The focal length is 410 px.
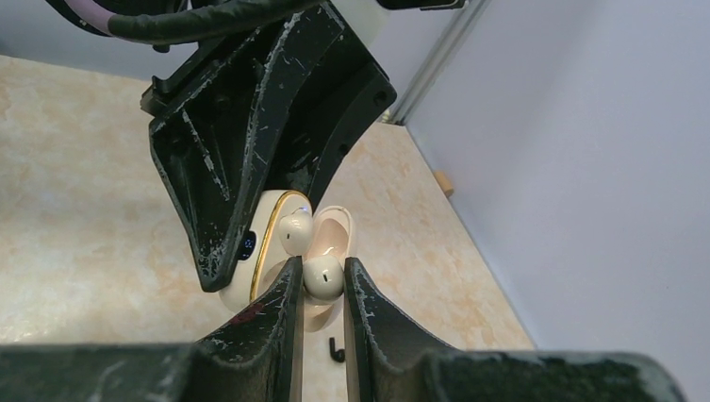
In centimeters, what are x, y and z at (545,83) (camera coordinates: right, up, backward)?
(30.2, 18.6, -66.3)

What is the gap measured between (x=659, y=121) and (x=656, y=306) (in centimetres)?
23.4

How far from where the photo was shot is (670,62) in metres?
0.528

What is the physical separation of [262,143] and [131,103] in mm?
497

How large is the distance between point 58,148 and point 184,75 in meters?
0.383

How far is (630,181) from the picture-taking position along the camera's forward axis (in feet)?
1.821

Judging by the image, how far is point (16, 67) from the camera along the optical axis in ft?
1.669

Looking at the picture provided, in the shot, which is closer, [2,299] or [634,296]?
[2,299]

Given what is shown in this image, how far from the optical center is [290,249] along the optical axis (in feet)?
0.518

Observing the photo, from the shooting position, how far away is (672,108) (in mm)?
523

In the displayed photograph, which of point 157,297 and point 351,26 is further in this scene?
point 157,297

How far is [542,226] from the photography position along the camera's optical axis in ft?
2.133

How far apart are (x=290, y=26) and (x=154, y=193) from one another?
39.1 centimetres

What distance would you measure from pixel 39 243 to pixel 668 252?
2.322ft

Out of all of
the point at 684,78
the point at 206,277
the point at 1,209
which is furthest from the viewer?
the point at 684,78

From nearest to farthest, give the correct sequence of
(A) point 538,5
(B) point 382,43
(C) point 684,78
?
1. (C) point 684,78
2. (A) point 538,5
3. (B) point 382,43

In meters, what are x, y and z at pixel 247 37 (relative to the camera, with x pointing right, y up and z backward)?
(-0.045, 0.068, -0.169)

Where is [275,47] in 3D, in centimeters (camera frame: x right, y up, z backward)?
(-3.1, 5.9, -15.8)

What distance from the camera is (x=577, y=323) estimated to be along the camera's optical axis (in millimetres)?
595

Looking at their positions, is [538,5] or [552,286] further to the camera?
[538,5]

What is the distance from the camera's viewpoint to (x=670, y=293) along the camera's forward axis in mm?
508

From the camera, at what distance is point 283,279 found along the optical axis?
11.7 cm

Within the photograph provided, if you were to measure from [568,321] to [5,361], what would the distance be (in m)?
0.689
